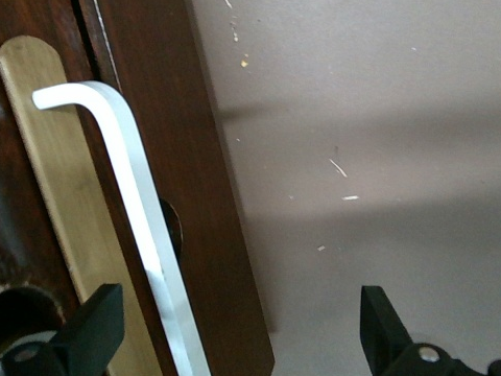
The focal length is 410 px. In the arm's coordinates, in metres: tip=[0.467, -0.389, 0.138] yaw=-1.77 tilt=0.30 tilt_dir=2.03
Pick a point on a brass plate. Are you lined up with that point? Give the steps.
Brass plate: pixel (57, 168)
Spot straight below the gripper: (300, 174)
Offset right in the picture ≈ -0.066 m
Offset up in the picture ≈ 0.056 m
Picture right, in the arm's axes = (cos(yaw), sin(yaw)) = (cos(-1.77), sin(-1.77)) = (-0.198, -0.980)
Picture up, in the arm's axes = (-sin(yaw), cos(yaw)) = (0.980, -0.198)
Move = offset right × picture right + offset up × picture up = -0.066 × (-0.198, -0.980) + 0.056 × (0.980, -0.198) = (0.068, 0.054) m
New position = tip + move = (0.467, -0.389) + (0.068, 0.054) = (0.535, -0.335) m
Distance to move = √(0.068² + 0.054²) = 0.087 m
Lined up (within 0.02 m)? 0.087 ≥ 0.02, so no
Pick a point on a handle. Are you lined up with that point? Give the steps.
Handle: pixel (130, 168)
Spot straight below the gripper: (300, 174)
Offset right in the picture ≈ -0.038 m
Offset up in the picture ≈ 0.056 m
Picture right, in the arm's axes = (cos(yaw), sin(yaw)) = (cos(-1.77), sin(-1.77)) = (-0.198, -0.980)
Picture up, in the arm's axes = (-sin(yaw), cos(yaw)) = (0.980, -0.198)
Move = offset right × picture right + offset up × picture up = -0.038 × (-0.198, -0.980) + 0.056 × (0.980, -0.198) = (0.062, 0.026) m
New position = tip + move = (0.467, -0.389) + (0.062, 0.026) = (0.529, -0.363) m
Distance to move = √(0.062² + 0.026²) = 0.067 m
Lined up (within 0.02 m)? 0.067 ≥ 0.02, so no
